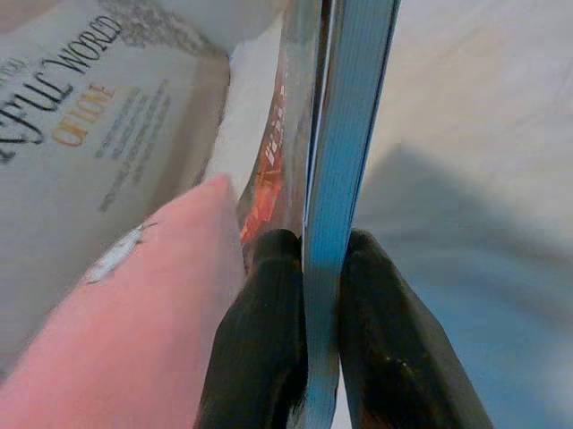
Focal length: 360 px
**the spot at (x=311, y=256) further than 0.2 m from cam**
no

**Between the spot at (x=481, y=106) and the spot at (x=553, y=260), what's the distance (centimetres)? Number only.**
15.4

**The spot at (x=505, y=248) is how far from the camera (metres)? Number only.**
0.215

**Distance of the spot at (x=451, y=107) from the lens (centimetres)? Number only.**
32.2

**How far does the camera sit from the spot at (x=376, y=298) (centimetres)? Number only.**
6.7

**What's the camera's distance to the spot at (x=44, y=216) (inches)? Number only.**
18.3

